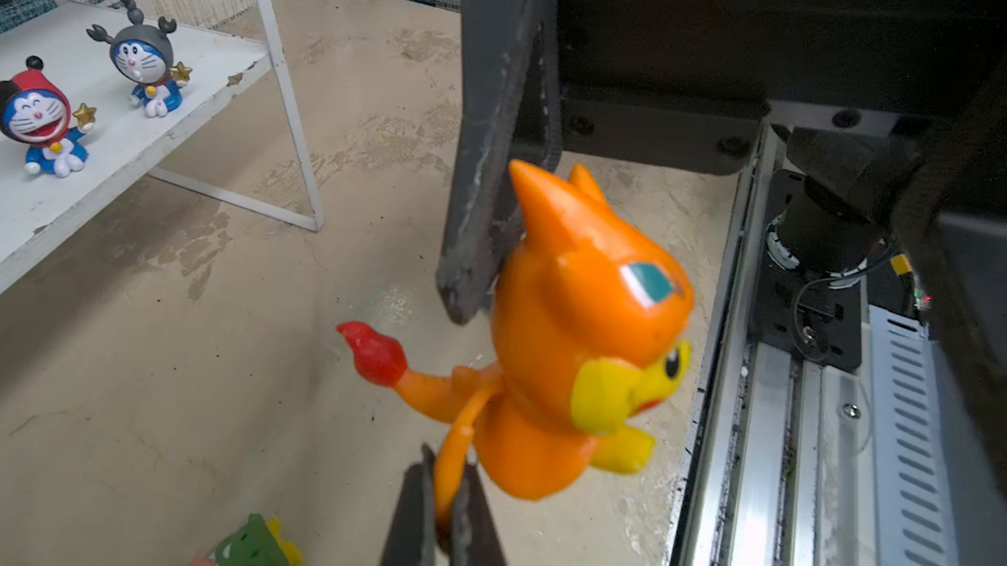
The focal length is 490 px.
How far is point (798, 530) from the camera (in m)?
0.28
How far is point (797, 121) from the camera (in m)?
0.12
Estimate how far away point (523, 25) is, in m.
0.10
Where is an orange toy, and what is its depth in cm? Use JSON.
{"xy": [592, 300], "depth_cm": 8.2}
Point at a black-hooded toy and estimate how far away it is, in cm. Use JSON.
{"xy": [30, 110], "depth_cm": 21.7}
